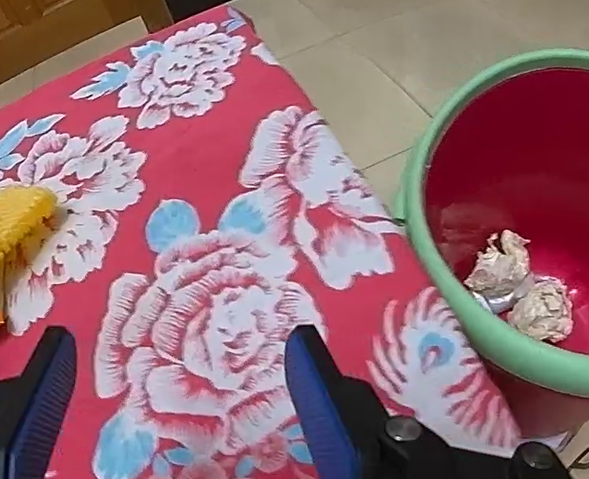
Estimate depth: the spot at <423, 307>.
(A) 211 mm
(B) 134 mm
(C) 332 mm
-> A
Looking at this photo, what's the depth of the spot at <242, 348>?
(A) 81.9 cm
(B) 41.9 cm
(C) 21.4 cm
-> C
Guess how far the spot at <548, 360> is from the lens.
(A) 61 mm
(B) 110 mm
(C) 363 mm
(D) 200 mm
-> D
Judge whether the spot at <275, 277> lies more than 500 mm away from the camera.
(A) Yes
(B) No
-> B
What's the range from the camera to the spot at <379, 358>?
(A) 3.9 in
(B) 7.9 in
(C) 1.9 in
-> B
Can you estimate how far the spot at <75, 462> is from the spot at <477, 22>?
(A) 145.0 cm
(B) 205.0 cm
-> A
